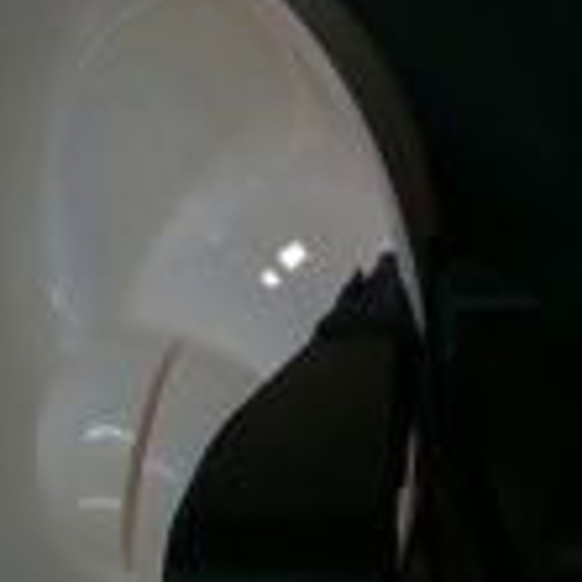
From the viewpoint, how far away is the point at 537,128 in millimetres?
207

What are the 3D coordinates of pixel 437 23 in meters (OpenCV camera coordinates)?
(0.039, -0.053, 0.214)

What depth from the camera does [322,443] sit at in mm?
87

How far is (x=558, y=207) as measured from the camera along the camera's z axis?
207 millimetres

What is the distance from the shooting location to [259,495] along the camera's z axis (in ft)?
0.26

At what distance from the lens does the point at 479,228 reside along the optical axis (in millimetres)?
216

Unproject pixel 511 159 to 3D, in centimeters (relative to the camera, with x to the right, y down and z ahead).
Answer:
(5.8, -2.6, 21.0)

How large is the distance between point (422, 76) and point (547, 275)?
5.2 centimetres

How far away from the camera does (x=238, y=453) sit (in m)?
0.09

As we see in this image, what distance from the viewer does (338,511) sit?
77mm

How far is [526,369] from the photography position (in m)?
0.10

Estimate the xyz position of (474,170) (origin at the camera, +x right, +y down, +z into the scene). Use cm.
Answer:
(4.9, -2.4, 21.5)

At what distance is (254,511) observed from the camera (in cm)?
7.8
